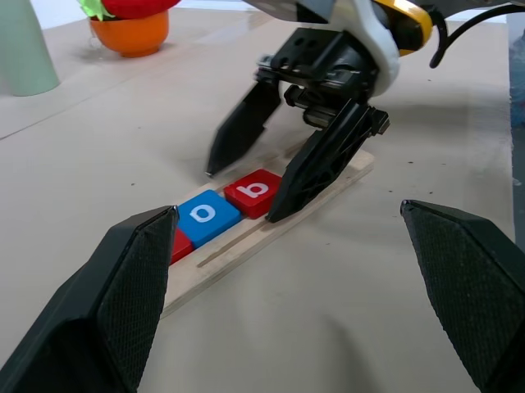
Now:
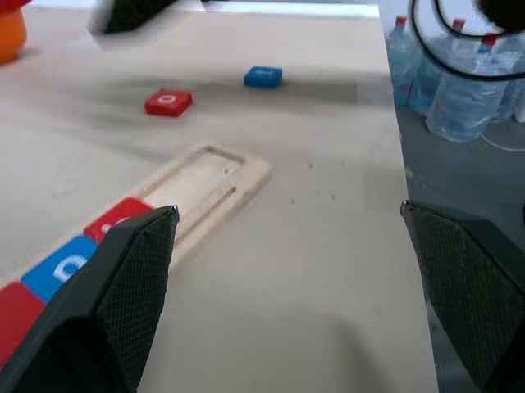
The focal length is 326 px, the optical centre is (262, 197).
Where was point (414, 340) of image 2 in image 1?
hidden
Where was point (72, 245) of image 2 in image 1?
[201, 197]
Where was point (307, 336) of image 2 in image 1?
[392, 303]
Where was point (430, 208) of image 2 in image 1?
on the gripper
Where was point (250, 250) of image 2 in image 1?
[346, 225]
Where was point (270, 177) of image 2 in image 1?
[370, 168]
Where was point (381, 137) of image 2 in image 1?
[489, 144]
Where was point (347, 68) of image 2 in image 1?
[460, 75]
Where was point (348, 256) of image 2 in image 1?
hidden
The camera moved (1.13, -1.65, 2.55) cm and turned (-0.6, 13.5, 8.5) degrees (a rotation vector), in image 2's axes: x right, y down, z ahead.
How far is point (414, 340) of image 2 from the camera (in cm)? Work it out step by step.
Match in image 1: hidden, so can't triangulate
Depth by eye ~ 12.9 cm
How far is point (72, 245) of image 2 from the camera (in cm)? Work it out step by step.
Match in image 1: (201, 197)
Lens distortion: small
Without the rotation = (201, 197) rotated by (0.6, -13.5, -8.5) degrees = (117, 209)
Parallax in x = 117 - 72 = 45 px
Pixels from centre = 117 - 262 = -145 px
Depth = (focal length * move right - pixels from centre * move ahead) / parallax = (326 * 1.13 - (-145) * 2.55) / 45 = (368.38 - (-369.75)) / 45 = 738.13 / 45 = 16.4 cm
